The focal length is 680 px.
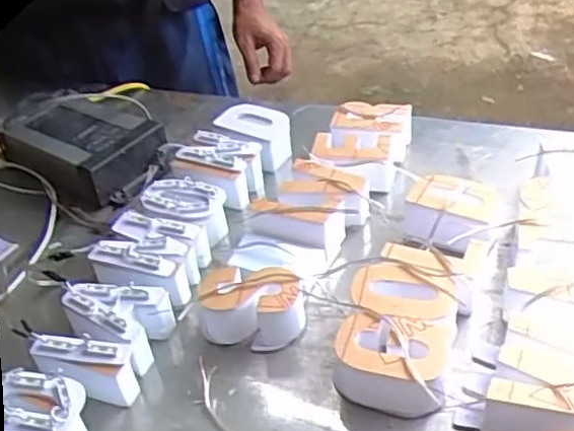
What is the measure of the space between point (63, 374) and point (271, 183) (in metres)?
0.334

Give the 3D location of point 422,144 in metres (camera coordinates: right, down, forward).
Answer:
(0.157, -0.082, 0.782)

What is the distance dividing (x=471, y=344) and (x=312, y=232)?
172mm

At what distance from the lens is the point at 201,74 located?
3.421 feet

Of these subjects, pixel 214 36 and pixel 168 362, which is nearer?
pixel 168 362

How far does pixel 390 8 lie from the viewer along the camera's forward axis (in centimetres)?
282.5

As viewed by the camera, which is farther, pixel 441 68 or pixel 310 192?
pixel 441 68

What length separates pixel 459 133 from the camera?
79.5 centimetres

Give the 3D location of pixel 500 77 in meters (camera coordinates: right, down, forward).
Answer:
(0.764, -0.494, 2.419)

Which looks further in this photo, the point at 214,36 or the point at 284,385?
the point at 214,36

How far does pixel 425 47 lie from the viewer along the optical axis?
2.547 m

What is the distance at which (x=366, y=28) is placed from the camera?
2.716 m

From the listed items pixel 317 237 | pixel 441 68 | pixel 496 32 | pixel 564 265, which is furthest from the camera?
pixel 496 32

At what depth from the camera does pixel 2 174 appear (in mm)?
819

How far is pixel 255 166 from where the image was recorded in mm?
721

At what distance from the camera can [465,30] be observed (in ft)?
8.930

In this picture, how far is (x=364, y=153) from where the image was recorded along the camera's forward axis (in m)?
0.704

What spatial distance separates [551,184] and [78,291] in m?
0.445

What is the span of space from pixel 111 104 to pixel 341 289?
1.300 feet

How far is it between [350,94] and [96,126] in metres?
1.709

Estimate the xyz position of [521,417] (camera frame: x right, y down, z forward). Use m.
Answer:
(0.160, 0.138, 0.464)

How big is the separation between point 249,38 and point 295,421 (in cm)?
65.7

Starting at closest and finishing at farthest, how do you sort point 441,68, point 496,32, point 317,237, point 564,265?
point 564,265 → point 317,237 → point 441,68 → point 496,32
